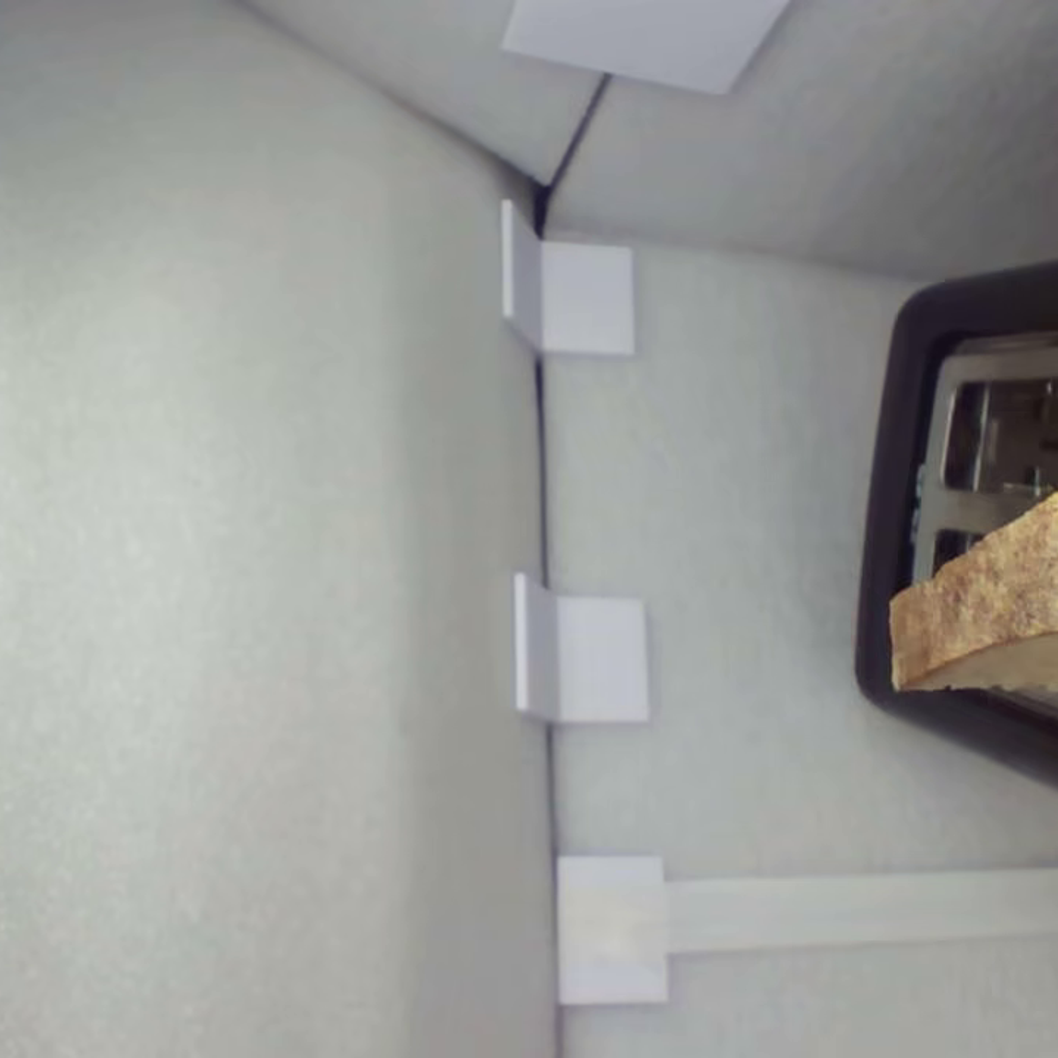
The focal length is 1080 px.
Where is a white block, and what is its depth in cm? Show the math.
Pixel: (689, 60)
Edges: (504, 47), (758, 47)
Size in pixels = 758 − 504 = 254 px
True size ≈ 12.8 cm
Distance = focal length × true size ÷ size in pixels = 1080 × 12.8 ÷ 254 = 54.4 cm
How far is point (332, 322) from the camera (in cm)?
49.9
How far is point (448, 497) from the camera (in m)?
0.55
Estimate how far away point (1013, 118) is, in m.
0.60
